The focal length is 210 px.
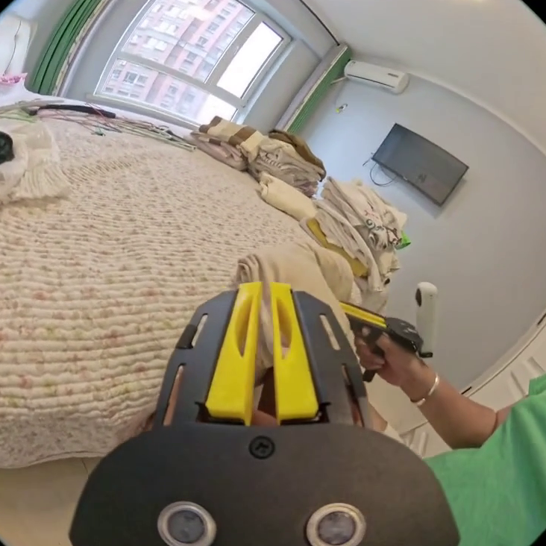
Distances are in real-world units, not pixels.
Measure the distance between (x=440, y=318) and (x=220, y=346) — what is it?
2362mm

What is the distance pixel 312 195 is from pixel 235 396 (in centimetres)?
123.4

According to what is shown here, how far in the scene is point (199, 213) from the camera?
41.2cm

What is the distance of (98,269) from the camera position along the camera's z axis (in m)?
0.177

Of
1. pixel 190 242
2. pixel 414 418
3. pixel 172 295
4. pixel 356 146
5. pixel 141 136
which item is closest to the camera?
pixel 172 295

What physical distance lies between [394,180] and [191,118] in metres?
2.423

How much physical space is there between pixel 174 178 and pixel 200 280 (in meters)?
0.389

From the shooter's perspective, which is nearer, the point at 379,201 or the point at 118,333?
the point at 118,333

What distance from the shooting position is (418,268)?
6.040 feet

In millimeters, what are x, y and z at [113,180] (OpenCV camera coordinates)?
(-315, -189, 327)

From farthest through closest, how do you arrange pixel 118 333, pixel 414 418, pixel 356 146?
pixel 356 146 > pixel 414 418 > pixel 118 333

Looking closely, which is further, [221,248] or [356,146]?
[356,146]

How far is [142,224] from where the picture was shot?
0.898 feet

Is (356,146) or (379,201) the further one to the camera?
(356,146)

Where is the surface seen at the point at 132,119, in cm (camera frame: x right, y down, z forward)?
(-71.8, -80.3, 77.7)

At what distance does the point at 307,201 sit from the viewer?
856mm

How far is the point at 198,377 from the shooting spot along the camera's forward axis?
6.6cm

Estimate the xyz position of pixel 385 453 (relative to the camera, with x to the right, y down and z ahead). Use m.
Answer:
(0.031, 0.048, 0.039)

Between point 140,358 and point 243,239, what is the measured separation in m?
0.307

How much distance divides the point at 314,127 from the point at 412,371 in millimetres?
3097

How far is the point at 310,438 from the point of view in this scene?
45 millimetres

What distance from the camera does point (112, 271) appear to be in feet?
0.614

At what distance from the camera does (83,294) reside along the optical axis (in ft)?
0.491
